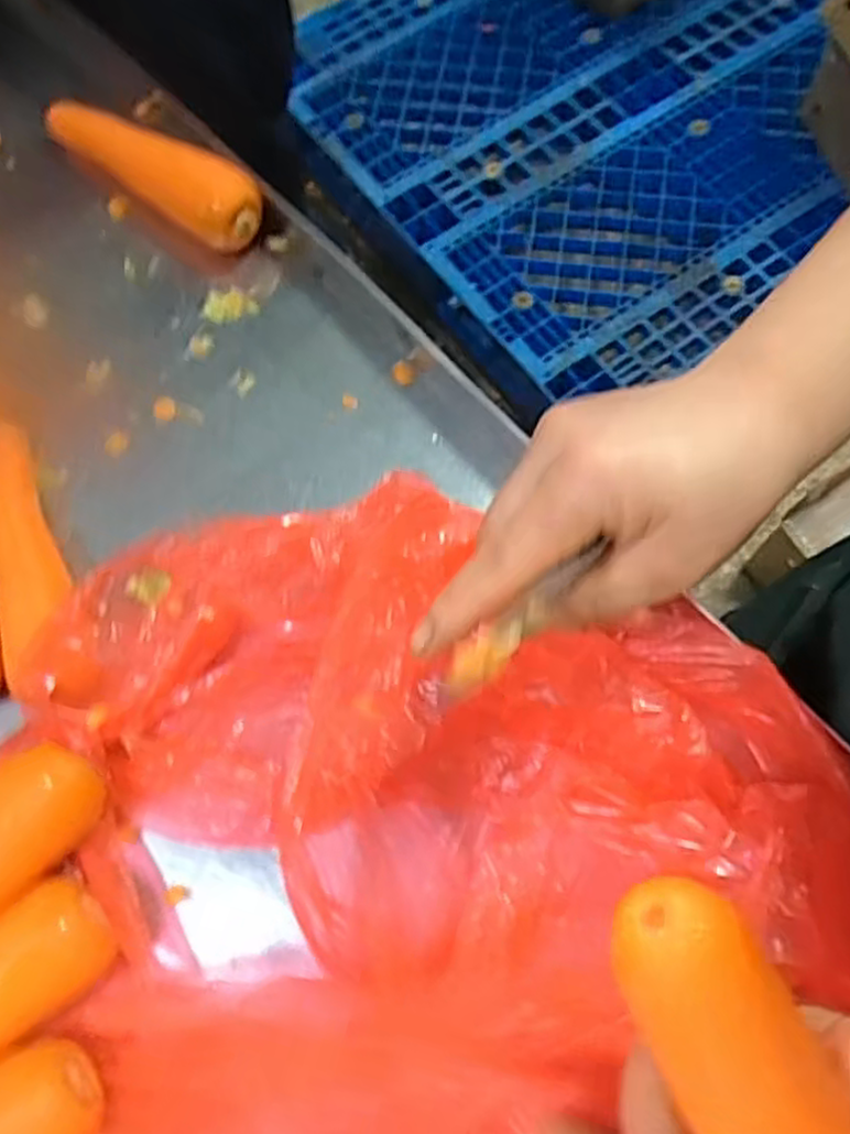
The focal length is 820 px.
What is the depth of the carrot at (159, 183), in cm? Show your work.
Edges: (54, 102), (256, 237)
Physical span ≈ 15.5 cm
Span in pixels = √((256 - 54)² + (237 - 102)²) = 243 px
Depth = focal length × physical span / span in pixels = 820 × 15.5 / 243 = 52.3 cm
